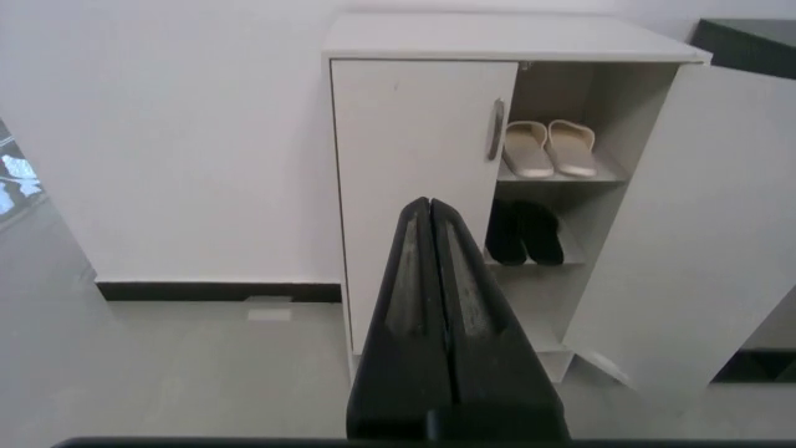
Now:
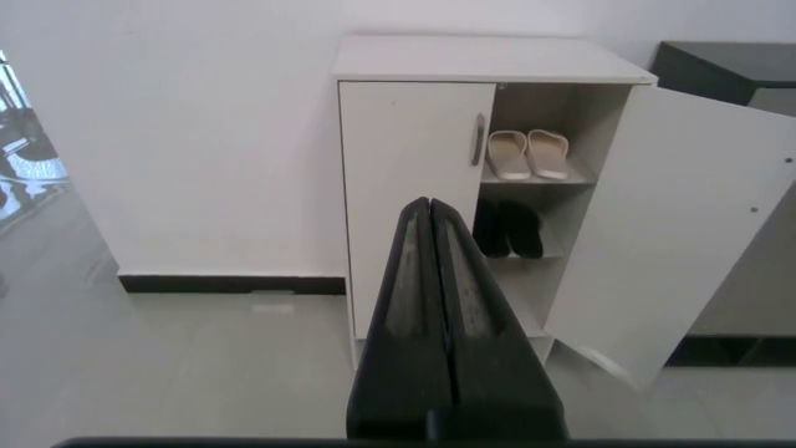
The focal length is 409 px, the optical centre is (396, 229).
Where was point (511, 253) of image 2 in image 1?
[528, 259]
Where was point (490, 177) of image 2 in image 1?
[507, 174]
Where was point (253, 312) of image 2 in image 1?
[243, 322]
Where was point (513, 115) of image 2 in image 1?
[530, 103]
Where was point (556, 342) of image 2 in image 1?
[575, 357]
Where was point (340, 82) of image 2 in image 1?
[332, 61]
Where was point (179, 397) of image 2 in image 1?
[160, 417]
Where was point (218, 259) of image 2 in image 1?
[206, 264]
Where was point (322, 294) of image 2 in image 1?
[319, 302]
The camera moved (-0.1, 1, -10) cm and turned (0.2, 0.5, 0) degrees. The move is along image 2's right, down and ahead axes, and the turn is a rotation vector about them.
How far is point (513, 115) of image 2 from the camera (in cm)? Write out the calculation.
Match in image 1: (530, 103)
Lens distortion: small
Corrected for the turn = (530, 103) rotated by (-0.2, -0.5, 0) degrees = (526, 105)
Disparity in x = 526 − 513 = 13 px
Pixels from centre = 526 − 396 = 130 px
Depth = (focal length × move right − pixels from centre × move ahead) / disparity = (409 × (-0.1) − 130 × (-10)) / 13 = (-40.9 − (-1300)) / 13 = 1259.1 / 13 = 96.9 cm
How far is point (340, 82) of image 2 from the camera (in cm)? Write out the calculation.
Match in image 1: (332, 61)
Lens distortion: small
Corrected for the turn = (332, 61) rotated by (-0.2, -0.5, 0) degrees = (328, 62)
Disparity in y = 62 − 82 = -20 px
Pixels from centre = 62 − 229 = -167 px
Depth = (focal length × move down − pixels from centre × move ahead) / disparity = (409 × 1 − (-167) × (-10)) / (-20) = (409 − 1670) / (-20) = -1261 / (-20) = 63.0 cm
